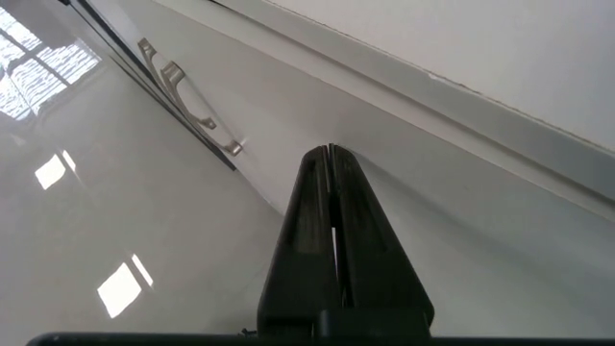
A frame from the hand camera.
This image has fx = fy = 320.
How far away from the viewer does the surface at 219,237 sit? In m, please. Answer: Roughly 0.947 meters.
